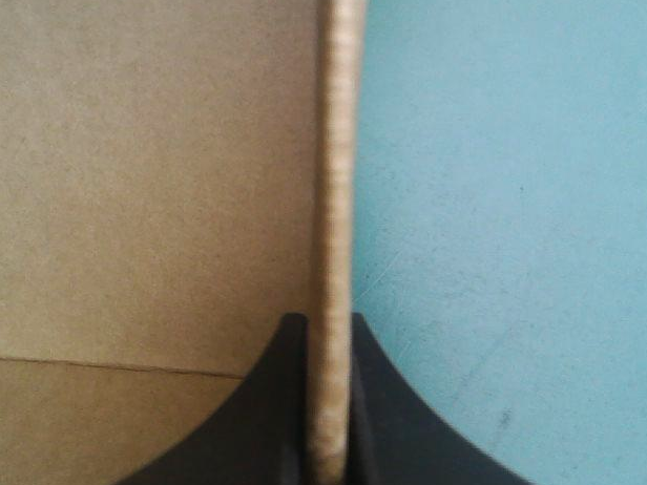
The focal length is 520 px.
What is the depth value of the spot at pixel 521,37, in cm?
It's about 36.5 cm away.
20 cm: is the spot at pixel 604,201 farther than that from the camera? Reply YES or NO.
YES
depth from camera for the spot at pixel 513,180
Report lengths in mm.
351 mm or so.
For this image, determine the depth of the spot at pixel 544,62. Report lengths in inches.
It's 14.2 in away.
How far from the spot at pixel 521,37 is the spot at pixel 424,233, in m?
Somewhere around 0.158 m.
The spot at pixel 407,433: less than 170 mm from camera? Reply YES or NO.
YES
